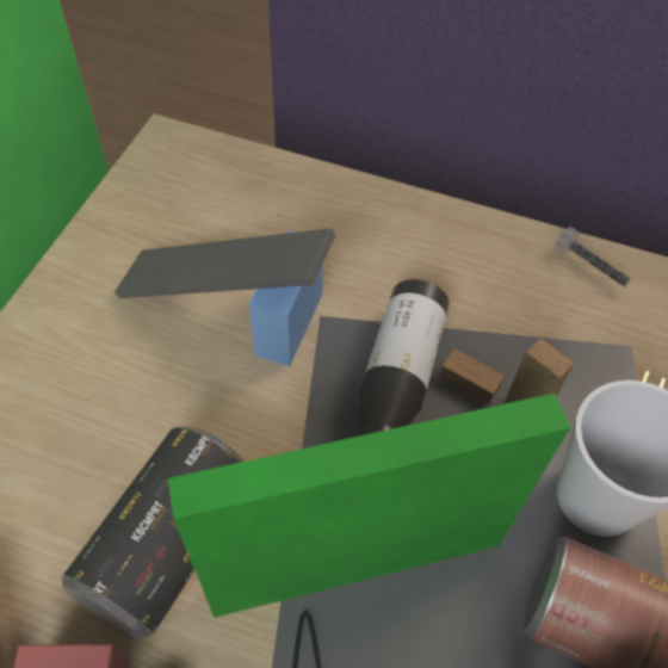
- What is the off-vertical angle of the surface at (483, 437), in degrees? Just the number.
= 90
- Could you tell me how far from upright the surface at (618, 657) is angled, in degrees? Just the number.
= 30
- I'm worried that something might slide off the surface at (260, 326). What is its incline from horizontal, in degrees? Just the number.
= 90
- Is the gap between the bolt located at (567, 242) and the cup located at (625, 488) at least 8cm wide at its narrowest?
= Yes
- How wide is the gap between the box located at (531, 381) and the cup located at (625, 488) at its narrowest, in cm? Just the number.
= 3
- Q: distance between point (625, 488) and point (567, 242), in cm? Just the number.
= 22
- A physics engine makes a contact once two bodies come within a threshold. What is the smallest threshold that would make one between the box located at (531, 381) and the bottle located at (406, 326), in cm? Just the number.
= 6
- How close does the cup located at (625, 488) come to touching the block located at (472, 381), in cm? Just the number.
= 7
